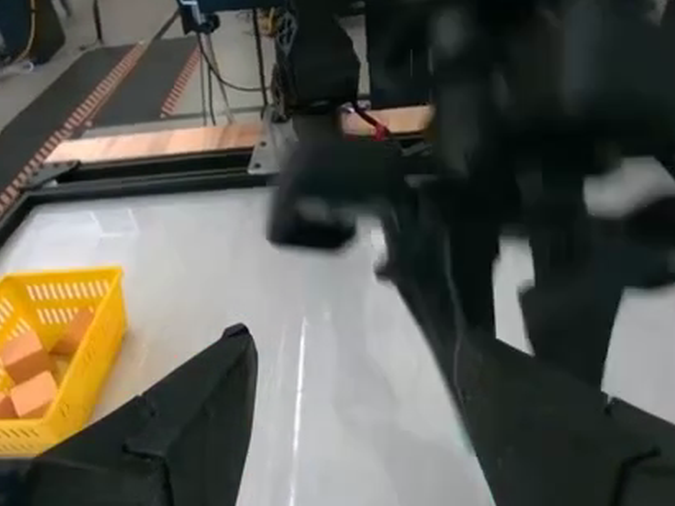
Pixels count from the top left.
Getting the TCP in line with the block near <33, 393> takes 21.1 cm left and 16.7 cm down.
The approach-axis offset between the TCP and the block near <33, 393> is 22.9 cm.
